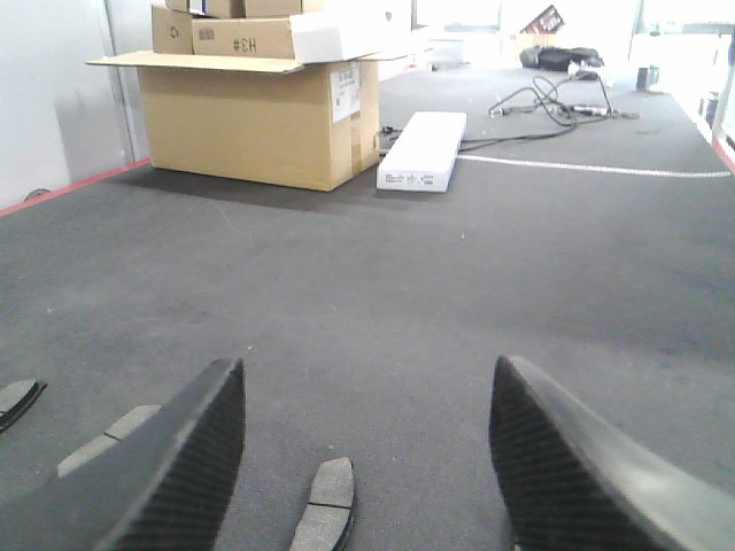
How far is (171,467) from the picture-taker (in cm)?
8.2

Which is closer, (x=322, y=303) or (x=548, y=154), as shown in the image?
(x=322, y=303)

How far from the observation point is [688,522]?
0.220 ft

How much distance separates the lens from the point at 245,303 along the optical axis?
0.720 meters

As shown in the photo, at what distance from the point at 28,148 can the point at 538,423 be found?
4.157ft

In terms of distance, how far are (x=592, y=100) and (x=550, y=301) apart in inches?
62.92

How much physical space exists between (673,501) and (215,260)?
2.682 ft

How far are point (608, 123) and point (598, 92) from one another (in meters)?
0.618

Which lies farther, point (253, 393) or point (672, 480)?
point (253, 393)

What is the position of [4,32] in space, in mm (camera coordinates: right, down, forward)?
(-669, -414, 1050)

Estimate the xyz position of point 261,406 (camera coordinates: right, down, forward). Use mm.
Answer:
(-100, 143, 539)

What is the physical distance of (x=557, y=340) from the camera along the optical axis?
0.636 m

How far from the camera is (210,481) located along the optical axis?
0.101 metres

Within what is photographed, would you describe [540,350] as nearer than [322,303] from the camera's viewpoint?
Yes

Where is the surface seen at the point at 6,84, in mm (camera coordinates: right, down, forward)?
(-675, -323, 1068)

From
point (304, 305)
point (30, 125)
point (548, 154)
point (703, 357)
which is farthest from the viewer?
point (548, 154)

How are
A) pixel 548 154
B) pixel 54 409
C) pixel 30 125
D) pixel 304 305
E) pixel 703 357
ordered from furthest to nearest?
pixel 548 154, pixel 30 125, pixel 304 305, pixel 703 357, pixel 54 409

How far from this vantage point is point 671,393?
21.64 inches

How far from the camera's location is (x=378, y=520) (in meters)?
0.421

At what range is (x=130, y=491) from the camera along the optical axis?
0.245 feet

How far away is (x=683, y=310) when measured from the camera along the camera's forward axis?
69.2cm

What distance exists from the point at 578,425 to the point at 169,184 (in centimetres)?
120.8

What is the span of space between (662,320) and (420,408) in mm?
332
